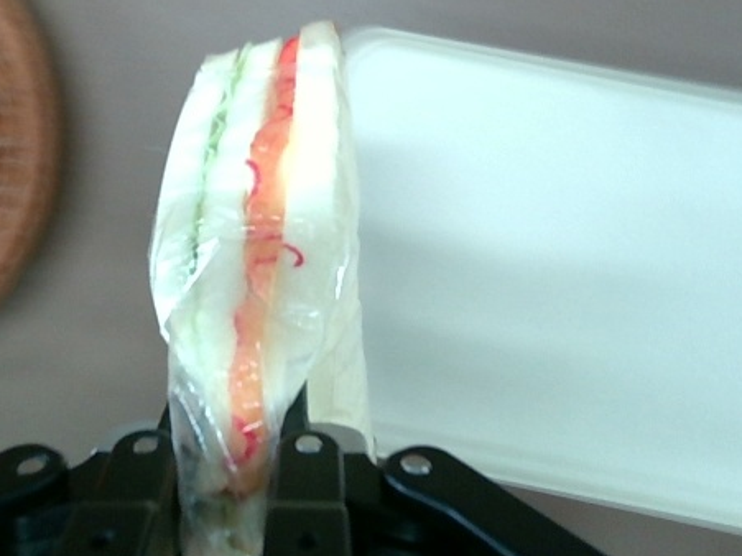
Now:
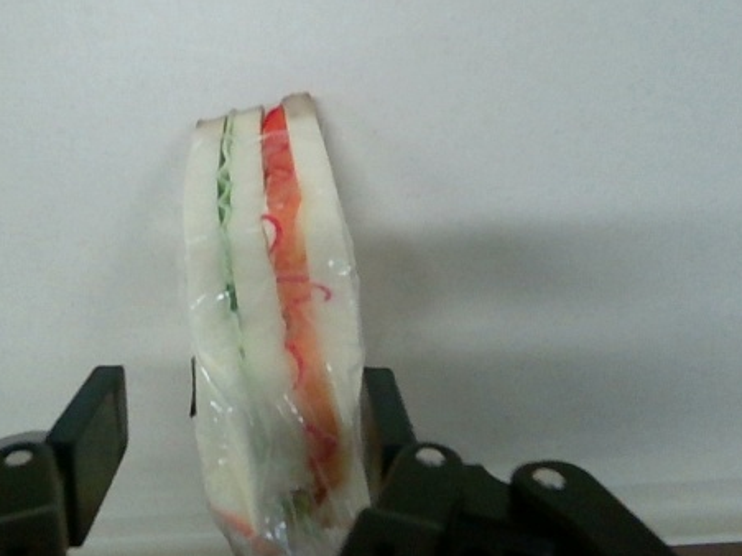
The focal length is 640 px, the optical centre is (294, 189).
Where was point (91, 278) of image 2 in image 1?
[410, 277]
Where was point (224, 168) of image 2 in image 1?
moved
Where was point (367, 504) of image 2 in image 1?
on the gripper
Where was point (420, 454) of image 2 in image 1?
on the gripper
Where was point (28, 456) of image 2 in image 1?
on the gripper
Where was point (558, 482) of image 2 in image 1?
on the gripper
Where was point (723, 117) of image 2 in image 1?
out of view
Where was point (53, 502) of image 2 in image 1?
on the gripper
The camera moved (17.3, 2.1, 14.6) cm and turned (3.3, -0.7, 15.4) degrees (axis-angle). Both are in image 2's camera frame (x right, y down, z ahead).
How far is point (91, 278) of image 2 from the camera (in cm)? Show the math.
Match in image 1: (410, 277)
Lens distortion: small
Without the rotation = (410, 277) rotated by (-3.3, 0.7, -15.4) degrees = (443, 279)
Disparity in x = 443 - 91 = 352 px
Pixels from centre = 443 - 294 = 149 px
Depth = (focal length * move right - pixels from centre * move ahead) / disparity = (640 * 17.3 - 149 * 14.6) / 352 = (11072 - 2175.4) / 352 = 8896.6 / 352 = 25.3 cm
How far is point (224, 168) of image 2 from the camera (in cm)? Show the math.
Match in image 1: it moved, so can't triangulate
Depth by eye: about 19.6 cm
